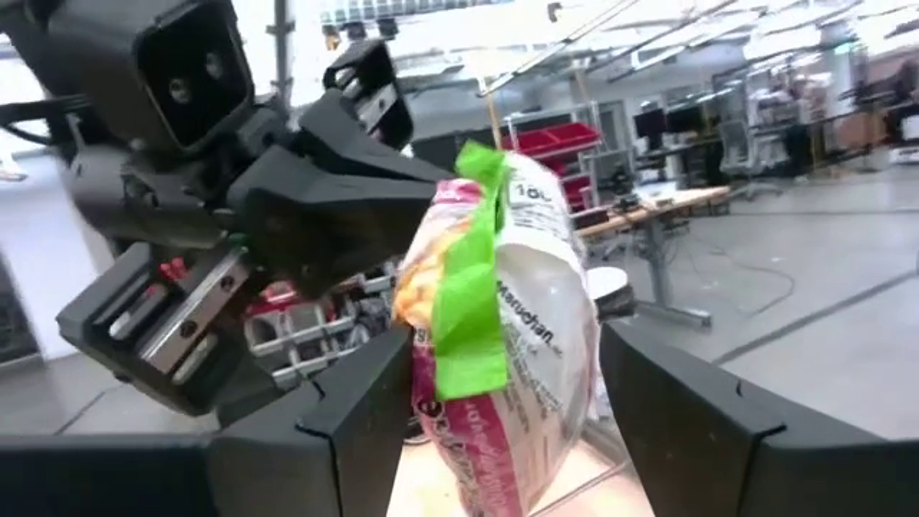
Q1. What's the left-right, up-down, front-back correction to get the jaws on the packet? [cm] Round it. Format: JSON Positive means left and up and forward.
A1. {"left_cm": 0, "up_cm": 1, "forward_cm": -1}

